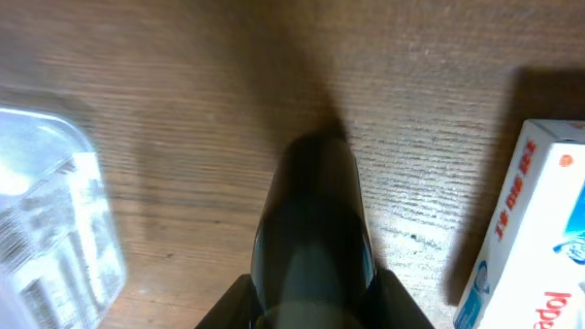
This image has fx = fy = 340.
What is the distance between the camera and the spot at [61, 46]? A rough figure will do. Its depth is about 6 in.
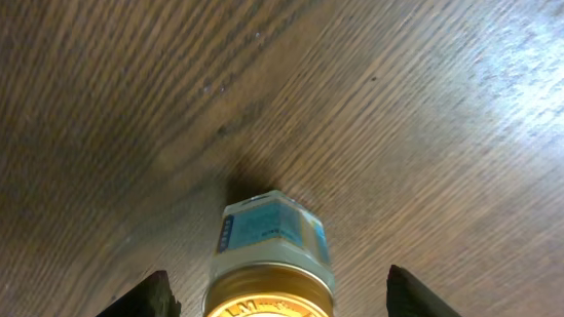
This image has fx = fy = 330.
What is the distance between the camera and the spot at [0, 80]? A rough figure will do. Its depth is about 4 in.
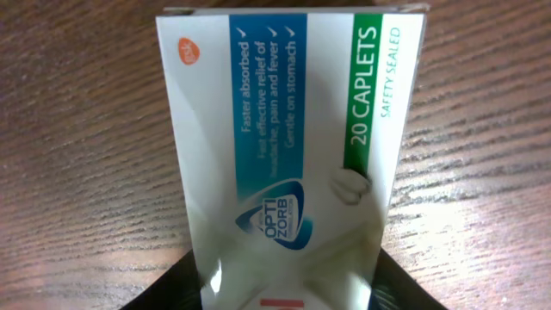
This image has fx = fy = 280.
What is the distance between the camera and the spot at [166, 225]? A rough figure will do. Its depth is about 4 in.
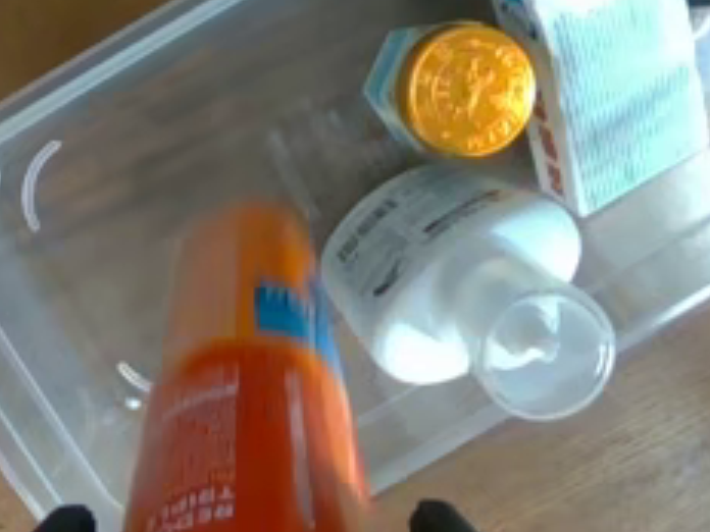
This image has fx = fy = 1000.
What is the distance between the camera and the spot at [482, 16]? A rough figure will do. Its depth is about 13 in.
